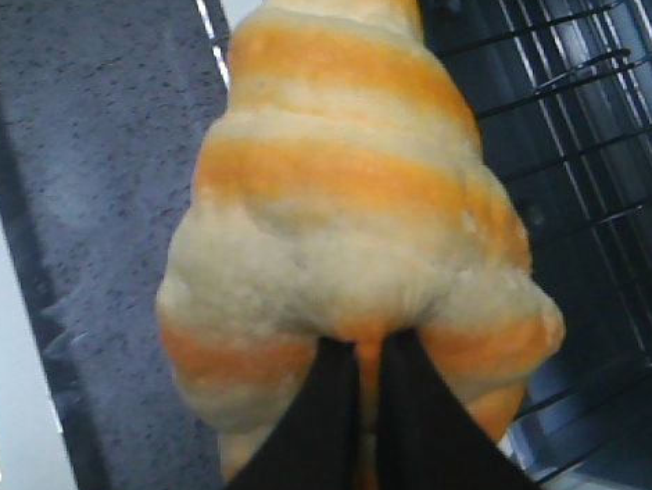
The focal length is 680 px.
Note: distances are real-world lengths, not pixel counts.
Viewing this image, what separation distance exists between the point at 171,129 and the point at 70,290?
71 millimetres

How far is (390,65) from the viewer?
0.119 meters

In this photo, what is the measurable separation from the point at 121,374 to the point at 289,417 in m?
0.177

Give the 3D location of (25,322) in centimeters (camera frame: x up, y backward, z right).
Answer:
(-2.3, -21.7, -9.1)

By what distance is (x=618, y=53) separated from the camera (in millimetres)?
297

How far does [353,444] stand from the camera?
9.2cm

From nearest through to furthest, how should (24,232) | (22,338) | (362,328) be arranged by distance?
(362,328) < (22,338) < (24,232)

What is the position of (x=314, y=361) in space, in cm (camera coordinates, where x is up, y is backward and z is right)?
(-1.8, -10.5, -0.2)

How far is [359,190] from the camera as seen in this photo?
0.107m

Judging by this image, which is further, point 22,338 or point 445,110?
point 22,338

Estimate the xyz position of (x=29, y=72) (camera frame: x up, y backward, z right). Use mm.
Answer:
(64, -258, -109)

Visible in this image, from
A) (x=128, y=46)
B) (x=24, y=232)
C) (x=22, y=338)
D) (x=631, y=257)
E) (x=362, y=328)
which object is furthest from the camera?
(x=631, y=257)

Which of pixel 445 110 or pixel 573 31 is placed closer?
pixel 445 110

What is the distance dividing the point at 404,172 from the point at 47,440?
0.157m

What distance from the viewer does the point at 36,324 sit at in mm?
224

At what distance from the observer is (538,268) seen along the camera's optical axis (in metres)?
0.280

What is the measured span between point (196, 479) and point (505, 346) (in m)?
0.171

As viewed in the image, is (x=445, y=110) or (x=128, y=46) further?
(x=128, y=46)

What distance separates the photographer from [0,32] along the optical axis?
257mm

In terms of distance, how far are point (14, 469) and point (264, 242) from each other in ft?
0.468

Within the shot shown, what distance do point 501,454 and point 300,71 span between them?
7.1cm

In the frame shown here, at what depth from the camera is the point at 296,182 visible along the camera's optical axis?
0.108 meters

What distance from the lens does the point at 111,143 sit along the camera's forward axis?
0.262m
